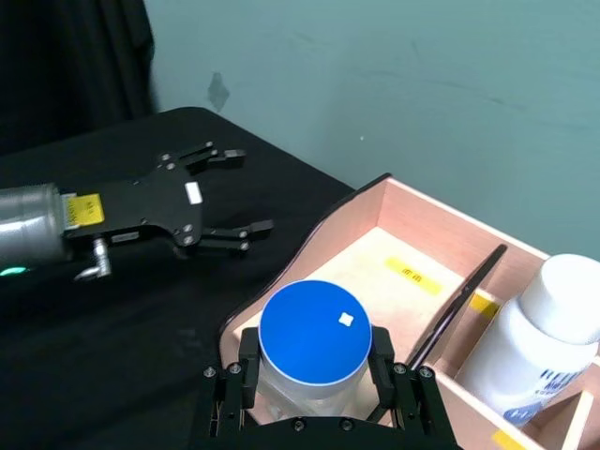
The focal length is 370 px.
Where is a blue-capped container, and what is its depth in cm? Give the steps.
Position in the image: (313, 327)
Endpoints: (260, 344), (371, 334)
Apparent size = sqrt((371 - 260)^2 + (344 - 334)^2) = 111 px
True size ≈ 4.5 cm
Distance from the camera = focal length * true size / apparent size = 370 * 4.5 / 111 = 15.0 cm
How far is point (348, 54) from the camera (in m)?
0.466
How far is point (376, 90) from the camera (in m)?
0.461
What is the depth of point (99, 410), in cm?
29.2
